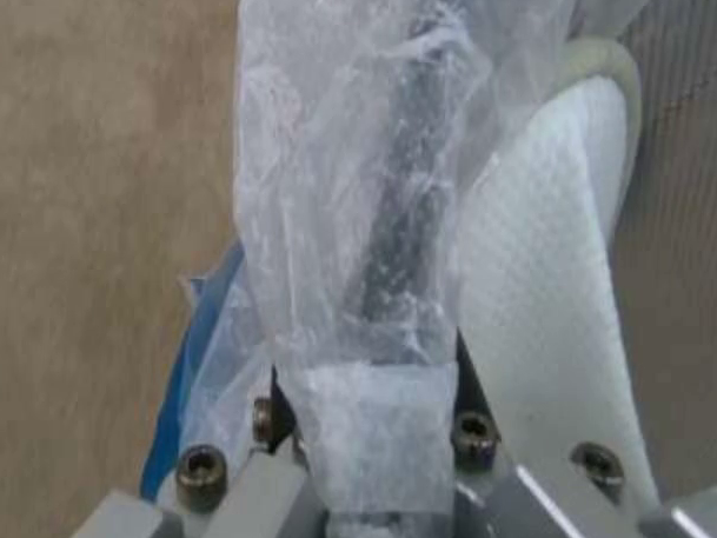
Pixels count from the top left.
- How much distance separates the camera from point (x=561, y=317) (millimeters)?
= 156
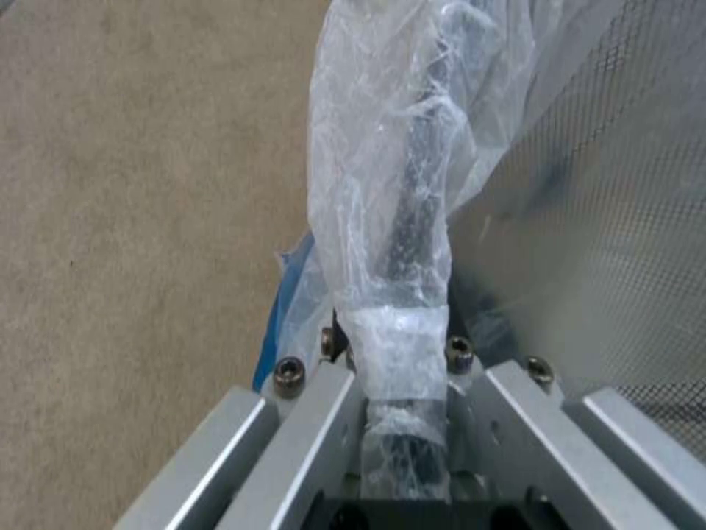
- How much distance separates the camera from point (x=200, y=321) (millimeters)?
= 406
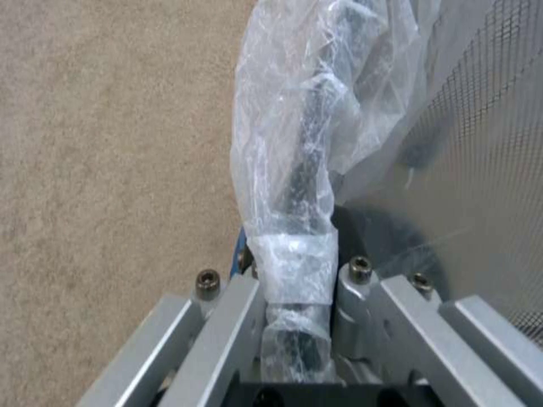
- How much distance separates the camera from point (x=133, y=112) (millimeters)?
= 326
